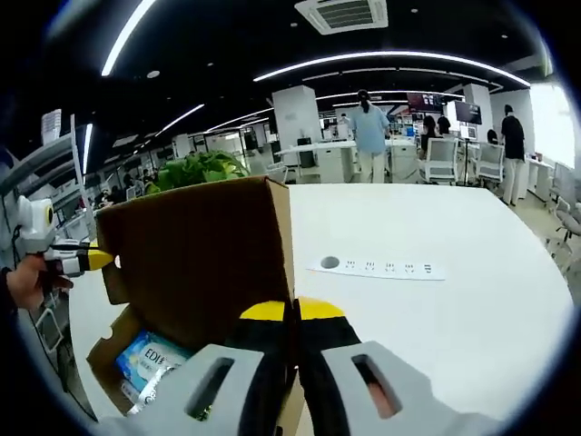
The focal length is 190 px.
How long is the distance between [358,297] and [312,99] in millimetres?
5913

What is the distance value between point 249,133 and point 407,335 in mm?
5735

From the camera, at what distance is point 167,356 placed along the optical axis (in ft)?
0.57

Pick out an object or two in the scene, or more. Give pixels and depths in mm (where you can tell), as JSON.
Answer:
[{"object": "lid", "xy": [200, 263]}, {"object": "box", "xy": [98, 368]}, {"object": "white power strip", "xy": [377, 268], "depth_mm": 344}, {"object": "blue soft pack", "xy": [150, 359]}, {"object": "plant", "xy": [195, 168], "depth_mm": 497}]

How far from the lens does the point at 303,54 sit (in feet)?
8.95

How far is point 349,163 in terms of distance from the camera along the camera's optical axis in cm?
315.4

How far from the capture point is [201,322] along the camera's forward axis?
14.5 cm

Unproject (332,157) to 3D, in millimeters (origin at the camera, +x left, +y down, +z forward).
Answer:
(-643, -894, 2854)

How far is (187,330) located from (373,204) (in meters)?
0.63

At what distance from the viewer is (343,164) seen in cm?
292.2

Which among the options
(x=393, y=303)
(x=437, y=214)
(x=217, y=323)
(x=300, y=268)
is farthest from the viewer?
(x=437, y=214)

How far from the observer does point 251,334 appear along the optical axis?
0.240ft

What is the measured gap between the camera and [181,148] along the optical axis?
488.6cm

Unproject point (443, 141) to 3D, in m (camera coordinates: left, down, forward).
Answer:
(-1.744, -0.844, 1.559)

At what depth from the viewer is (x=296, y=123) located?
5.08 metres

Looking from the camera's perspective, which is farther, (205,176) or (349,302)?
(205,176)

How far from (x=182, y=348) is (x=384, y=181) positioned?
2827 millimetres

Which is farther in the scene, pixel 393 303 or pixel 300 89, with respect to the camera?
pixel 300 89
